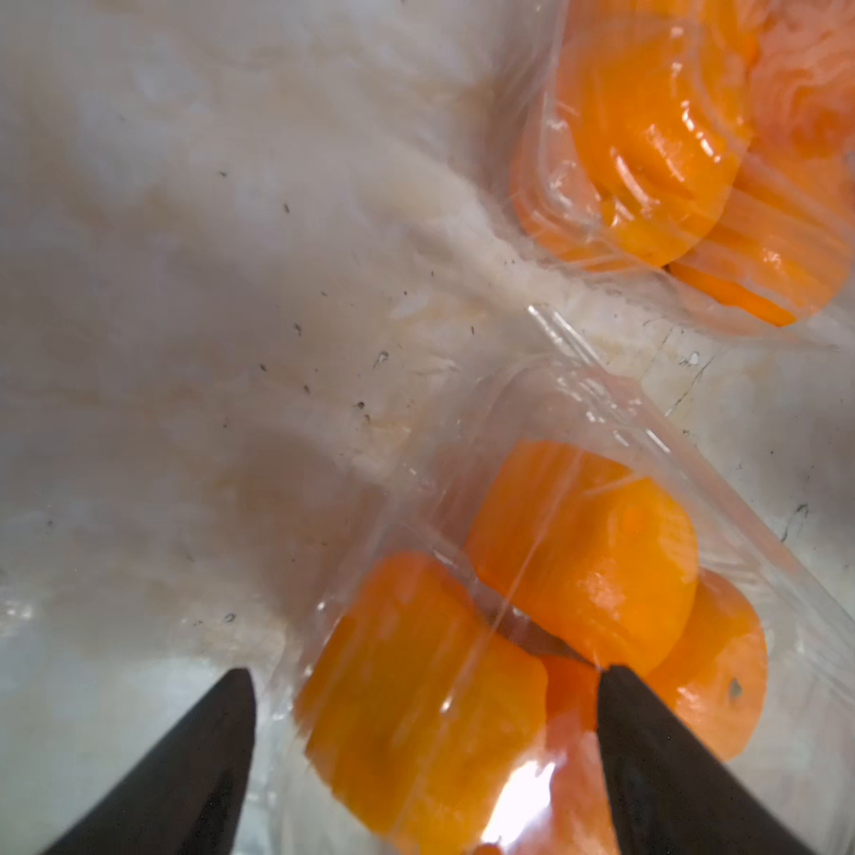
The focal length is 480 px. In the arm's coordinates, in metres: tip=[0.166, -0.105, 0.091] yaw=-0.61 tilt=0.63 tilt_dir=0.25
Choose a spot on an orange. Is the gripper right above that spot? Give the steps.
Orange: at (422, 702)
Spot straight below the gripper: (324, 572)
Offset right in the image ≈ 0.009 m
Offset up in the image ≈ -0.015 m
Image right, in the arm's axes = (cos(yaw), sin(yaw)) = (cos(-0.61), sin(-0.61)) = (0.820, -0.573)
Image up, in the arm's axes = (-sin(yaw), cos(yaw)) = (0.573, 0.820)
Move = offset right × image right + offset up × image up = 0.009 × (0.820, -0.573) + (-0.015) × (0.573, 0.820) = (-0.001, -0.017) m
Target = tip + move = (0.166, -0.105) + (-0.001, -0.017) = (0.165, -0.122) m
Length of the move = √((-0.001)² + (-0.017)²) = 0.017 m
Lined up (within 0.02 m)? 0.017 < 0.02, so yes
